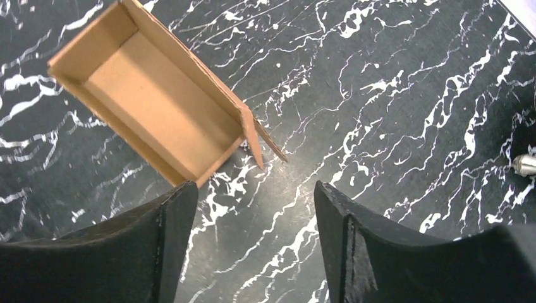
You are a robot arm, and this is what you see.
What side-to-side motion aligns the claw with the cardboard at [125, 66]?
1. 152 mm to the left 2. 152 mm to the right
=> 1. 152 mm to the left
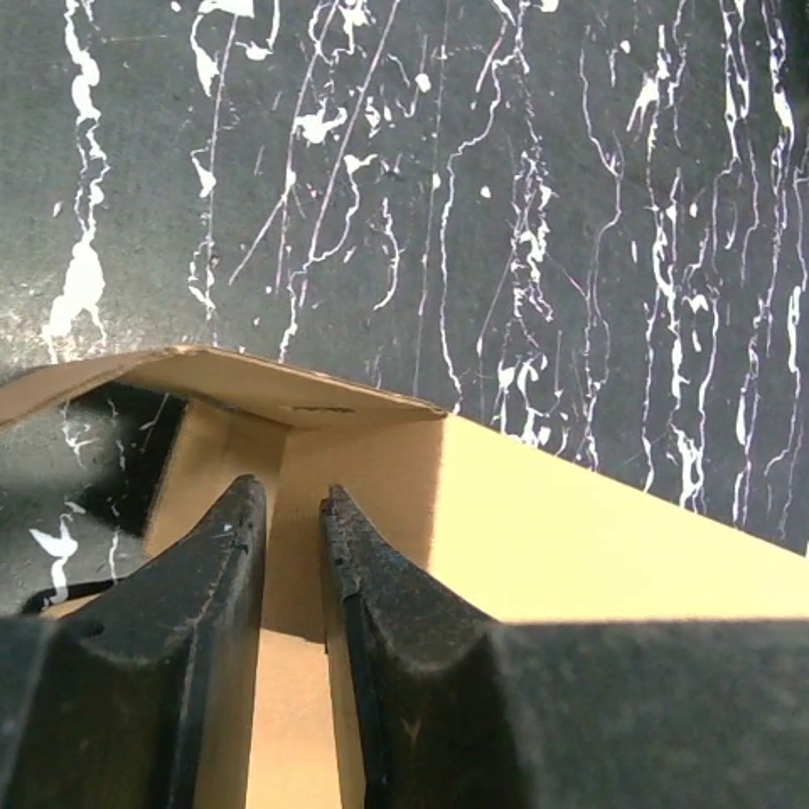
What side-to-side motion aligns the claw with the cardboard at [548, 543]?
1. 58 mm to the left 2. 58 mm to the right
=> 2. 58 mm to the right
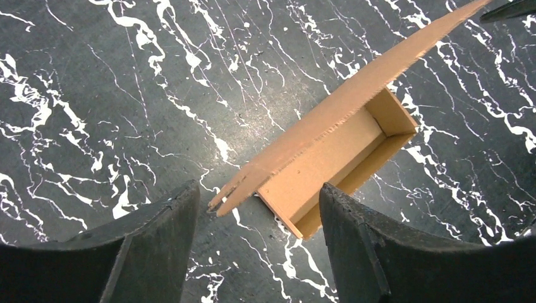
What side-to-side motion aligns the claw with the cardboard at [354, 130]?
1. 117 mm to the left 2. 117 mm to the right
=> 2. 117 mm to the right
